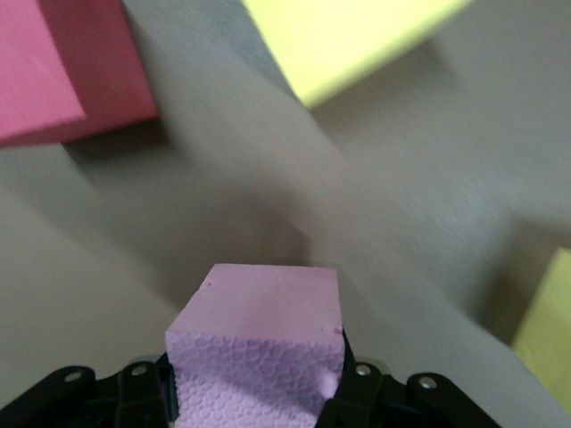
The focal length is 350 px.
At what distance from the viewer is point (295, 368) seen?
0.111 metres

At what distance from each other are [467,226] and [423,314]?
0.182 feet

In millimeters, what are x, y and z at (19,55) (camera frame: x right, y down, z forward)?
(-92, -56, 118)

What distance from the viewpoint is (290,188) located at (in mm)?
183

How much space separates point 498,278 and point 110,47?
0.729 feet

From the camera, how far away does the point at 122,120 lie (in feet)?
0.518

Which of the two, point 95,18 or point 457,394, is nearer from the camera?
point 457,394

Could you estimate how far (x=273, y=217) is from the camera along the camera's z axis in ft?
0.616

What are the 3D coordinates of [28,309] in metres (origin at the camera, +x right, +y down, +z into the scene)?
(-0.165, 0.059, 0.218)

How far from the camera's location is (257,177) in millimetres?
183

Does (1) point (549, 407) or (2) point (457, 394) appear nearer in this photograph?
(2) point (457, 394)

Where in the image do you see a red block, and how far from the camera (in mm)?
[62,72], 118 mm

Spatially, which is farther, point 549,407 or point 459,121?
point 549,407

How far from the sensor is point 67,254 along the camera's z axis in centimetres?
20.5

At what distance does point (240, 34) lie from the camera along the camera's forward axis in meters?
0.164

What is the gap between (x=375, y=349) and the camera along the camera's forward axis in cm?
20.5

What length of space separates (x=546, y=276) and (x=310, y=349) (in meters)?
0.152

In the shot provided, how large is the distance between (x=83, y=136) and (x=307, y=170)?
0.121m
